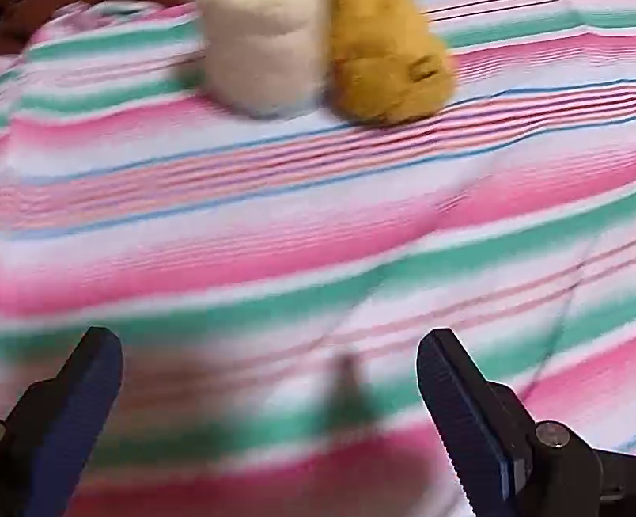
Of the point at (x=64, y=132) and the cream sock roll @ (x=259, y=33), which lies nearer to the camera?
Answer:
I'd say the cream sock roll @ (x=259, y=33).
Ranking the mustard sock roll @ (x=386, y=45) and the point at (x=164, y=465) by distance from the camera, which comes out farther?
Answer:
That would be the mustard sock roll @ (x=386, y=45).
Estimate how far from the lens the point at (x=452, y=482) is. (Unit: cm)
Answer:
The depth is 14.3 cm.
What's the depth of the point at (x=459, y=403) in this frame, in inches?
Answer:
Roughly 3.6 in.
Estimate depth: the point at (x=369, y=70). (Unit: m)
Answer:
0.193 m from the camera.
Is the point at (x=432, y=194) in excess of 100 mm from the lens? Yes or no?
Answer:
Yes.
